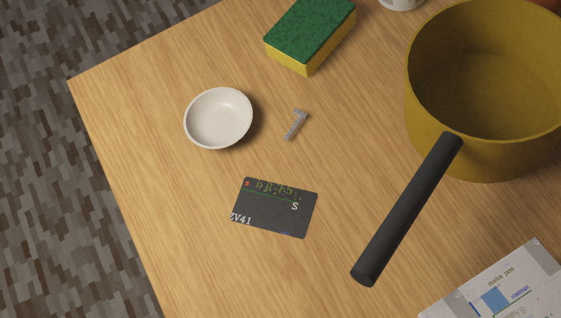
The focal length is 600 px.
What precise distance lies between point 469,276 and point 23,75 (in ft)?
5.781

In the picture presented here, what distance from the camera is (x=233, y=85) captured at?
0.727 m

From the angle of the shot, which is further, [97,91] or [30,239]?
[30,239]

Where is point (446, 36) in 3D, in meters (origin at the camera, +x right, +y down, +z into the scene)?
(0.182, -0.134, 0.651)

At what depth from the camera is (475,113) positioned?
2.147 feet

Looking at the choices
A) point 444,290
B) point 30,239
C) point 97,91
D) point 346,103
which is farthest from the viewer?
point 30,239

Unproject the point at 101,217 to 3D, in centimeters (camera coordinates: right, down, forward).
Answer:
(-50.5, 16.5, 168.2)

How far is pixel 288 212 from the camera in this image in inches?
25.24

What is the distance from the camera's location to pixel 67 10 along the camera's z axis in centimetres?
205.8

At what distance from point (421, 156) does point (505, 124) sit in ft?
0.313

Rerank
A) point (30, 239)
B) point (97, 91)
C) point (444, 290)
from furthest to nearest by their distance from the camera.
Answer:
point (30, 239) > point (97, 91) > point (444, 290)

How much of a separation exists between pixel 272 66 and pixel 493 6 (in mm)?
261

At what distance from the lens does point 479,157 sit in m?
0.569

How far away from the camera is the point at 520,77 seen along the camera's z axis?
2.183 feet

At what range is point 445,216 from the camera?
61.3 centimetres

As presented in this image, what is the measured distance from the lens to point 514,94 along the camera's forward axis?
65.8 centimetres

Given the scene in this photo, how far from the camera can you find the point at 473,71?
26.71 inches

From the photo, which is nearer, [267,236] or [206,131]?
[267,236]

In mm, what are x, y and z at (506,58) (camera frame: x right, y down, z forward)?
(257, -114, 679)

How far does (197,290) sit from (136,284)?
1.021 metres

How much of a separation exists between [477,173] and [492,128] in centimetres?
7.0

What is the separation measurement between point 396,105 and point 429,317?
0.870 ft

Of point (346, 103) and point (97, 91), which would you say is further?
point (97, 91)
